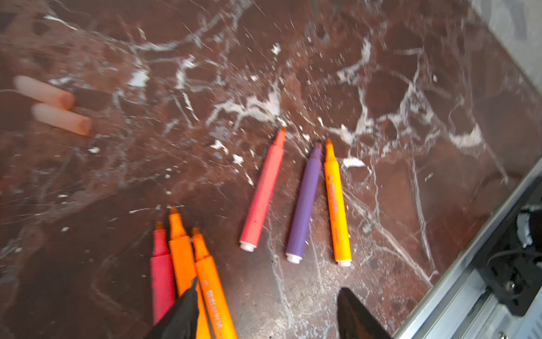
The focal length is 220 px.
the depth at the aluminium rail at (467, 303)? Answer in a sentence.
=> The scene depth at the aluminium rail at (467, 303) is 247mm.
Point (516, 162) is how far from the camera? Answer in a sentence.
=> In this image, the depth of point (516, 162) is roughly 331mm.
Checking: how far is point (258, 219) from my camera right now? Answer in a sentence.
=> The distance between the lens and point (258, 219) is 203mm.
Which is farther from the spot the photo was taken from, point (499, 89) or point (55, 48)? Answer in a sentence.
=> Between point (499, 89) and point (55, 48), the object deeper in the scene is point (499, 89).
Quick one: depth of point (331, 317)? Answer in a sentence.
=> Point (331, 317) has a depth from the camera of 208mm.
